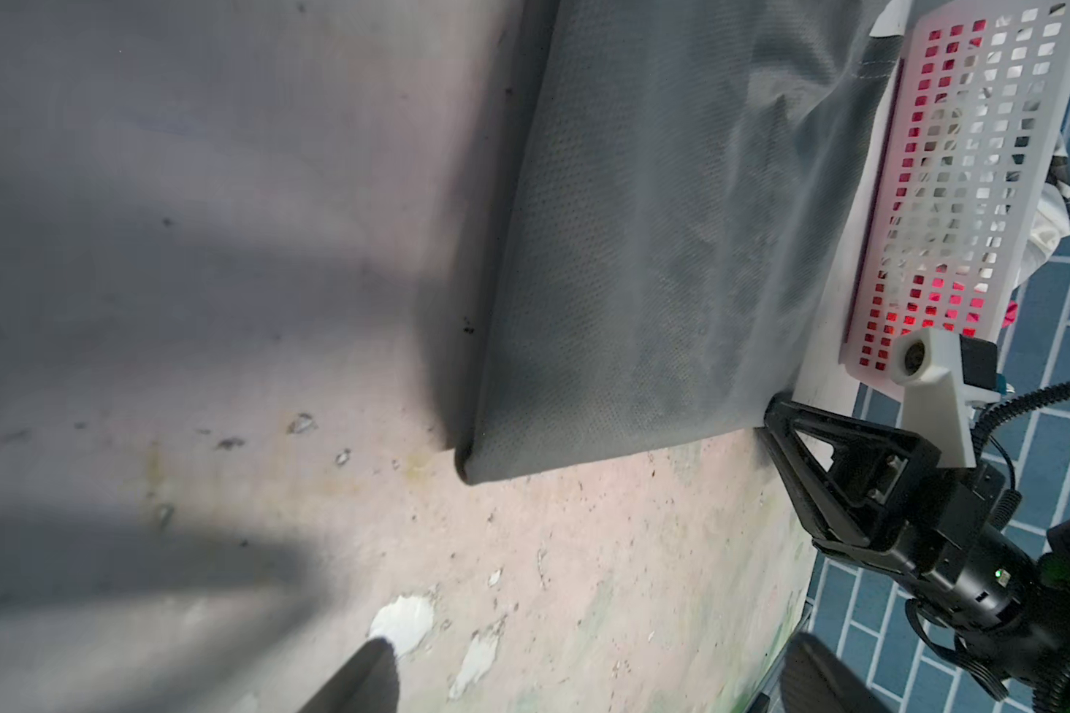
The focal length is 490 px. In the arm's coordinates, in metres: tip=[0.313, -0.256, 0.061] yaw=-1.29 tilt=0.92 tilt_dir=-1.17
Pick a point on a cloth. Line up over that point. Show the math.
Cloth: pixel (719, 70)
Where the gripper would land: (427, 550)
Offset right in the image ≈ 0.093 m
Offset up in the image ≈ 0.106 m
Image right, in the arm's axes = (cos(yaw), sin(yaw)) = (cos(-1.29), sin(-1.29)) = (0.277, -0.961)
Image up, in the arm's axes = (-sin(yaw), cos(yaw)) = (0.961, 0.277)
Move = offset right × image right + offset up × image up = 0.093 × (0.277, -0.961) + 0.106 × (0.961, 0.277) = (0.128, -0.060) m
Goal = tip + move = (0.313, -0.256) + (0.128, -0.060) = (0.441, -0.316) m
Distance to move = √(0.128² + (-0.060)²) = 0.141 m
Already lined up (within 0.02 m)? 0.141 ≥ 0.02, so no
